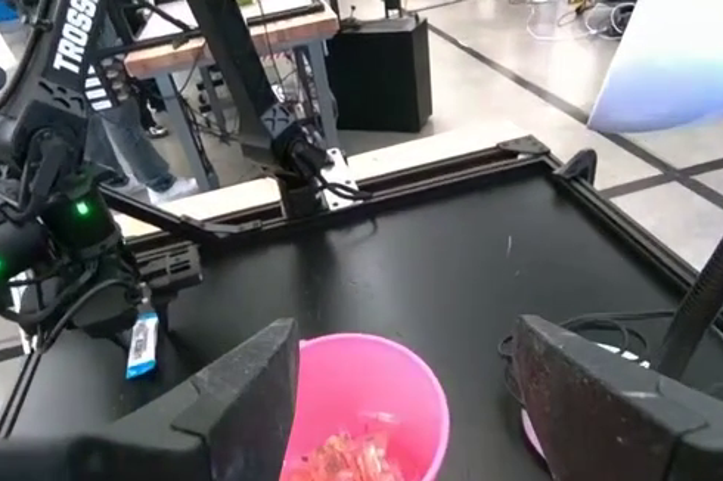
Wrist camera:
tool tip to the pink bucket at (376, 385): 0.282 m.
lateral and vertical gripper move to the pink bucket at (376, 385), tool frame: Right 0.003 m; down 0.170 m.
